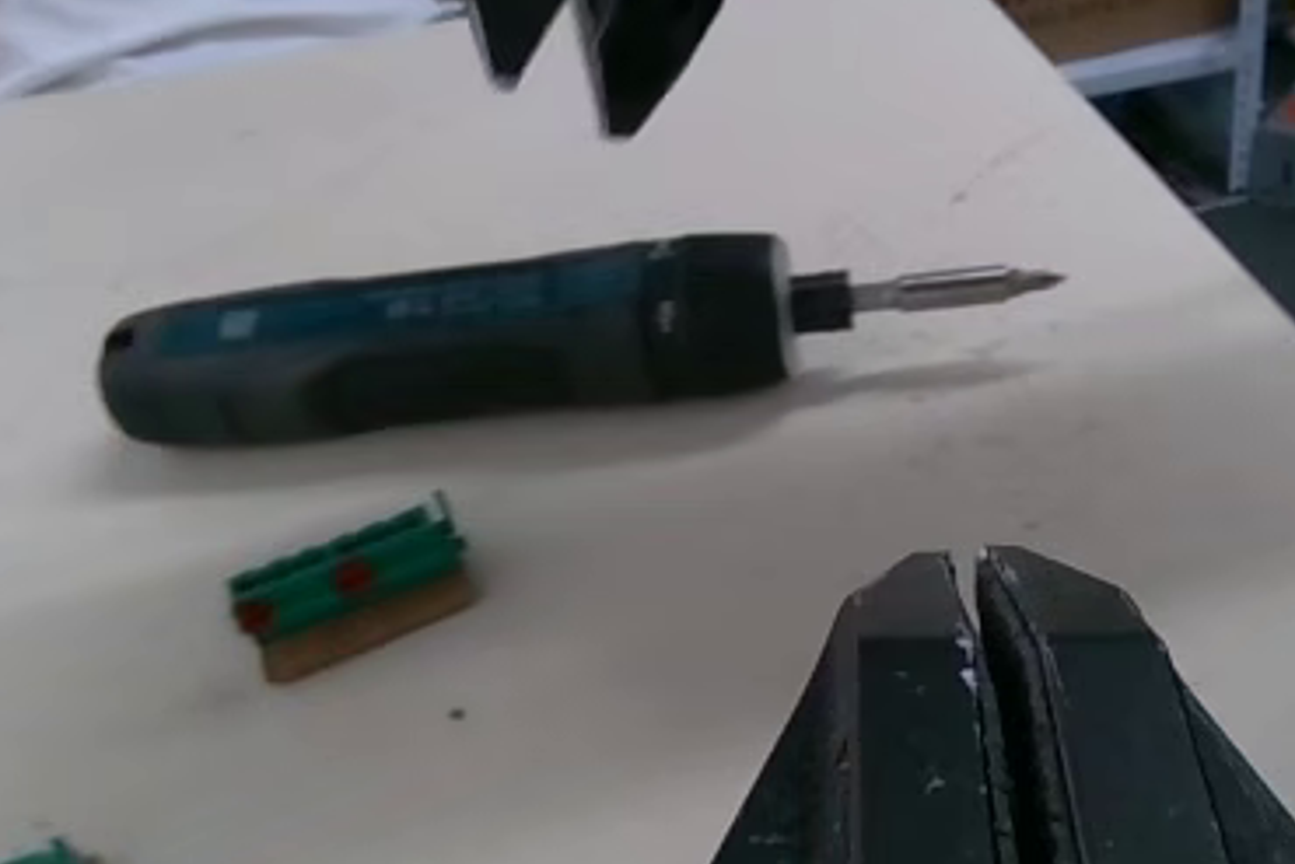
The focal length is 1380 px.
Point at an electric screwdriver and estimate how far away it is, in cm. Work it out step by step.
Location: (687, 313)
Edges: (103, 382), (1056, 276)
Size in pixels = sqrt((1056 - 103)^2 + (382 - 276)^2) = 959 px
True size ≈ 24.1 cm
Distance = focal length * true size / size in pixels = 1380 * 24.1 / 959 = 34.7 cm
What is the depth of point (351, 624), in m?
0.292
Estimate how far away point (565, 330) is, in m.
0.334
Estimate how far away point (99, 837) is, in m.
0.260
